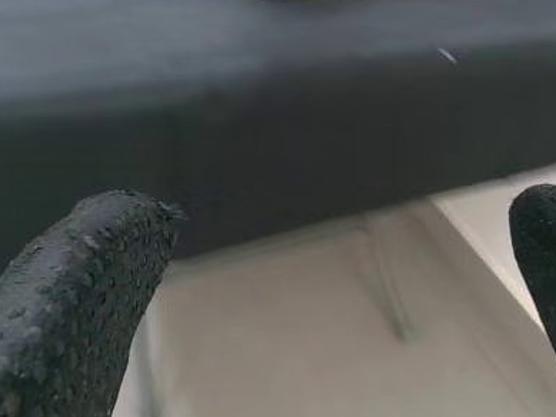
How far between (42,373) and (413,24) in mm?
300

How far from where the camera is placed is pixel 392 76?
0.984ft

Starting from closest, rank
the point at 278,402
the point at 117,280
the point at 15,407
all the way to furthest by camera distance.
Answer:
the point at 15,407 → the point at 117,280 → the point at 278,402

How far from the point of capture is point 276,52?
0.28 metres

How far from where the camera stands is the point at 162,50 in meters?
0.26

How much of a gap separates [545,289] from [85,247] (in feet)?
0.23

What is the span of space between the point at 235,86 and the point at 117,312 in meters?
0.20

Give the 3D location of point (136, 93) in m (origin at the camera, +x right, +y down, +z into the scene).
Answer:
(-0.060, -0.049, 0.247)

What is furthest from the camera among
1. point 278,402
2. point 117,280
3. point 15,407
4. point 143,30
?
point 278,402

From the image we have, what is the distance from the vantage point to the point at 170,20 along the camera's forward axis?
27.3 cm

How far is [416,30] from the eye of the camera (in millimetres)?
316

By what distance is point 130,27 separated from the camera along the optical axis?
0.866 feet

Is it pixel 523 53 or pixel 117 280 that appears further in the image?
pixel 523 53

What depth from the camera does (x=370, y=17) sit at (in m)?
0.31

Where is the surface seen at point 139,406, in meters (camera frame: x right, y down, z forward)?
(-0.198, 0.282, 0.862)

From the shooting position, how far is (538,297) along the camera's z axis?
0.310 feet

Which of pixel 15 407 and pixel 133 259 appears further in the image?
pixel 133 259

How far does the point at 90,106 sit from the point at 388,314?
845 millimetres

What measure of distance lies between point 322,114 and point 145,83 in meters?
0.09

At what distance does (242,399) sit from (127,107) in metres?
0.72

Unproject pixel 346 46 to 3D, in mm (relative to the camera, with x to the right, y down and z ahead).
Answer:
(35, -83, 292)

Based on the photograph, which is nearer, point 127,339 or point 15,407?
point 15,407

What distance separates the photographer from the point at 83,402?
7.1cm
